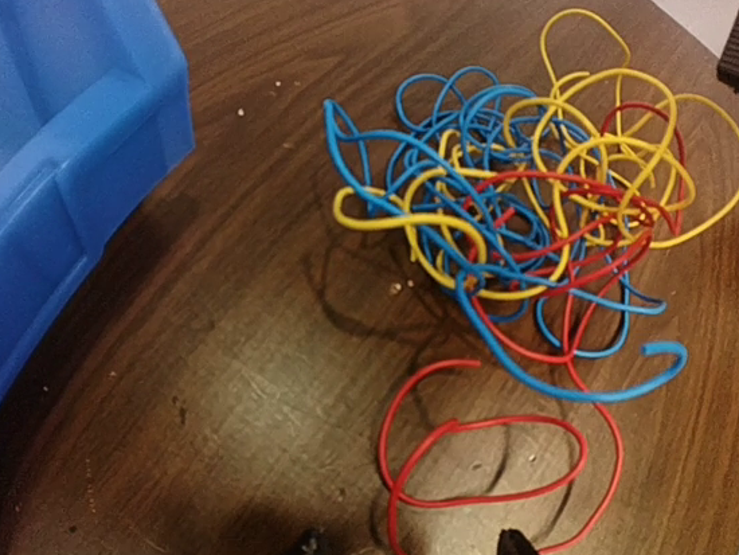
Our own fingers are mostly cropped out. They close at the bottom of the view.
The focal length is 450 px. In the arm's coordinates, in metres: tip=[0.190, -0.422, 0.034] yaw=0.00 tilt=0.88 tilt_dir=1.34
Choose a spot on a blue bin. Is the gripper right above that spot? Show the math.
Blue bin: pixel (78, 108)
Going straight down, the gripper lands at: (389, 545)
Gap right in the image ≈ -0.086 m
Gap up in the image ≈ 0.081 m
Image right, in the arm's axes = (cos(yaw), sin(yaw)) = (cos(0.00), sin(0.00)) = (1.000, 0.000)
Image up, in the arm's axes = (-sin(yaw), cos(yaw)) = (0.000, 1.000)
Move = gap right × image right + gap up × image up = -0.086 × (1.000, 0.000) + 0.081 × (0.000, 1.000) = (-0.086, 0.081) m
Target = tip + move = (0.190, -0.422) + (-0.086, 0.081) = (0.104, -0.341) m
Distance to move = √((-0.086)² + 0.081²) = 0.118 m
Lined up (within 0.02 m)? 0.118 ≥ 0.02, so no
